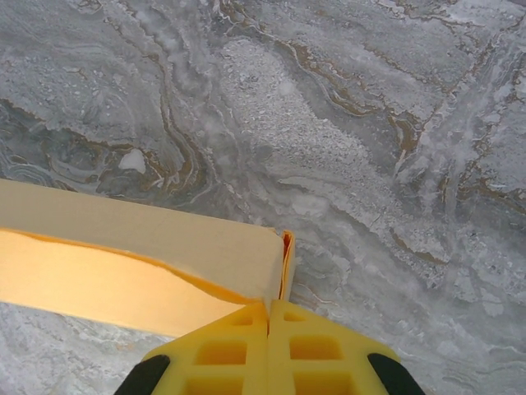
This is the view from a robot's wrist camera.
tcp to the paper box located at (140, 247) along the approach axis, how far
Around 0.015m forward.
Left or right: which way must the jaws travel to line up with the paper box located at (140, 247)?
Left, as far as I can tell.
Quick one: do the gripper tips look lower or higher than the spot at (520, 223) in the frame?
The gripper tips are lower in the frame.
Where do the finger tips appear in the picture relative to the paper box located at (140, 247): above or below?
In the picture, the finger tips are below the paper box located at (140, 247).
